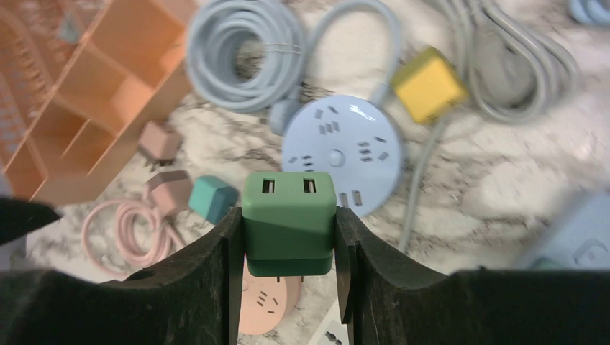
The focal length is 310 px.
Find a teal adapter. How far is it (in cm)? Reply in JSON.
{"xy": [288, 199], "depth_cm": 12.8}
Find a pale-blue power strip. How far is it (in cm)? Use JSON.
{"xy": [572, 247], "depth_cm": 20.4}
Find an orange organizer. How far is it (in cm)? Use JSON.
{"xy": [94, 80], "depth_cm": 35.5}
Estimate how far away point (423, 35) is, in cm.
25.6
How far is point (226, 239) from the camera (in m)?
0.101
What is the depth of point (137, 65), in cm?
34.4
